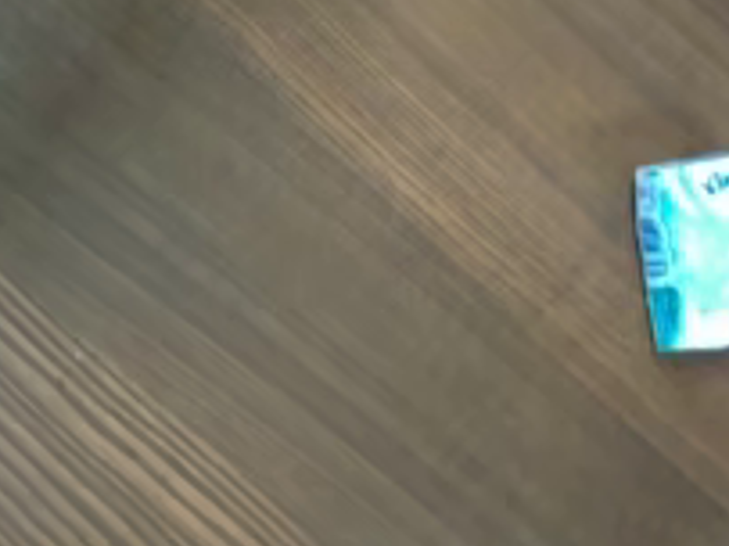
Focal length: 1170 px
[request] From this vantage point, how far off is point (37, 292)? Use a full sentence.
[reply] The depth of point (37, 292) is 421 mm.
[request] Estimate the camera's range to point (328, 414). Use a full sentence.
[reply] In camera coordinates, point (328, 414) has a depth of 454 mm.
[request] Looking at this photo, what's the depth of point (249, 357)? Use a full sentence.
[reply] In camera coordinates, point (249, 357) has a depth of 445 mm.
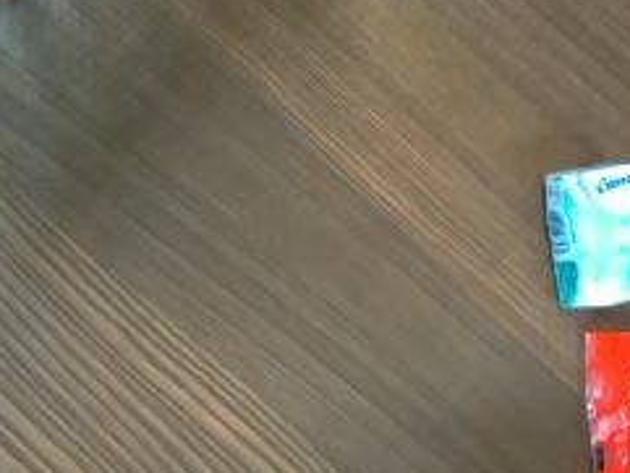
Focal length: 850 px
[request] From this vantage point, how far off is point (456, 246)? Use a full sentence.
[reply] The depth of point (456, 246) is 472 mm.
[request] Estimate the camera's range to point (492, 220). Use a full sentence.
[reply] In camera coordinates, point (492, 220) has a depth of 477 mm.
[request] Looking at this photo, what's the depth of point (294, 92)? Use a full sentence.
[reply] In camera coordinates, point (294, 92) has a depth of 450 mm.
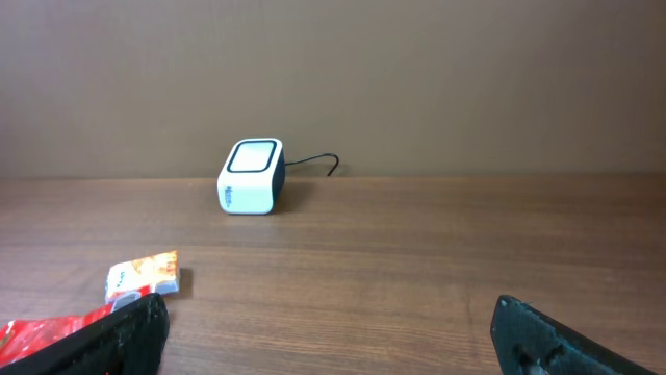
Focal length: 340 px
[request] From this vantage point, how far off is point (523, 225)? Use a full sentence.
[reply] The depth of point (523, 225) is 449 mm.
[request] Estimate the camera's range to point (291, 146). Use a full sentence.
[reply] In camera coordinates, point (291, 146) has a depth of 650 mm.
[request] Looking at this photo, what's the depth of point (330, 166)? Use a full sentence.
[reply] In camera coordinates, point (330, 166) has a depth of 655 mm.
